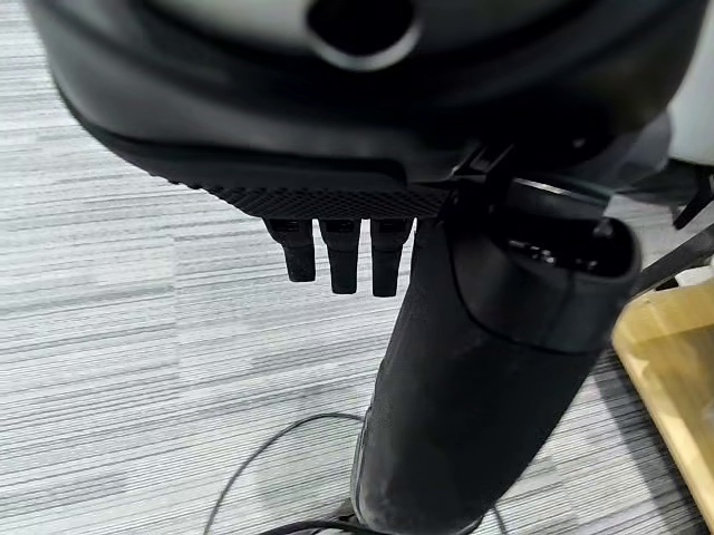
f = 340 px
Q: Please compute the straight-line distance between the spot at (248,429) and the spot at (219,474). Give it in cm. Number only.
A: 6.5
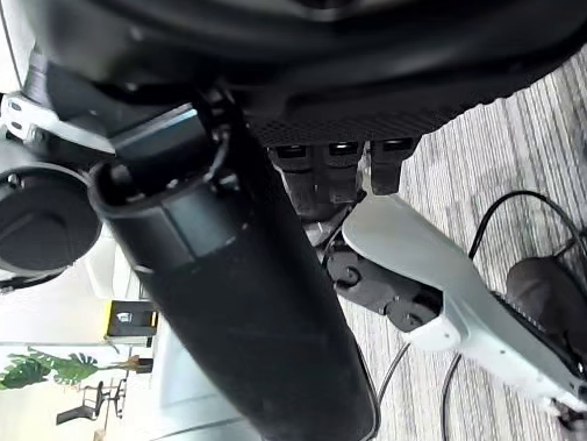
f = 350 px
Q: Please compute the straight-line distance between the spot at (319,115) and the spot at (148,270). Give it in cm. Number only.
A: 4.4
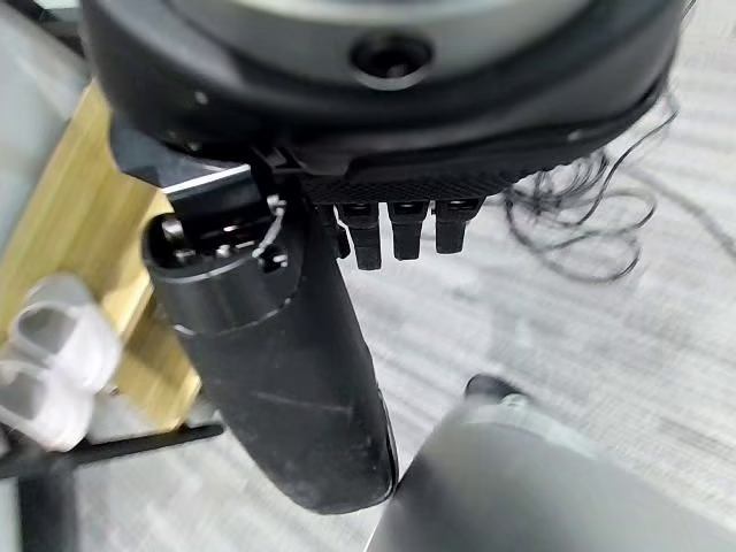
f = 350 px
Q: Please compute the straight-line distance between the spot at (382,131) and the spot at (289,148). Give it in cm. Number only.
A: 1.6
